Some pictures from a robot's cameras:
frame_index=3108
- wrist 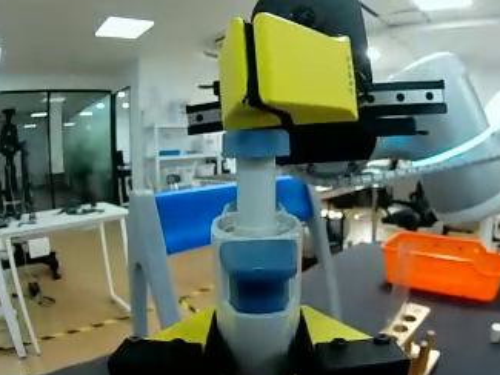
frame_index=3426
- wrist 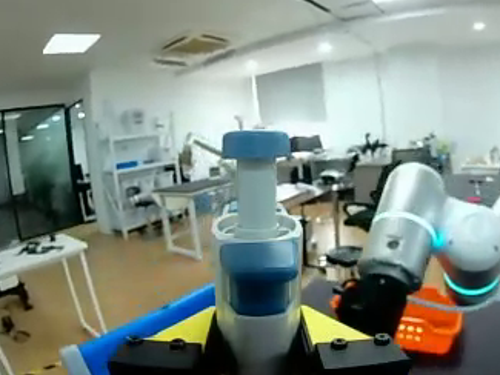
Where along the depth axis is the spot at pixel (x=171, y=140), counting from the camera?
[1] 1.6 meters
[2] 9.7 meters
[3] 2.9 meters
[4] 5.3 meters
[4]
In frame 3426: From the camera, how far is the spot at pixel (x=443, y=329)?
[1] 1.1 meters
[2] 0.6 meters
[2]
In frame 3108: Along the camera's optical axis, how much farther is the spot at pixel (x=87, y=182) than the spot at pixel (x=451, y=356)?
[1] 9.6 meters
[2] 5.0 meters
[2]
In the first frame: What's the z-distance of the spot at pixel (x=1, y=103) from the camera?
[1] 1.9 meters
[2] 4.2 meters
[2]
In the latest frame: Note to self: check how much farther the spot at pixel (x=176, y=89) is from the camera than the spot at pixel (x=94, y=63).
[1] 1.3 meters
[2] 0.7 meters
[1]
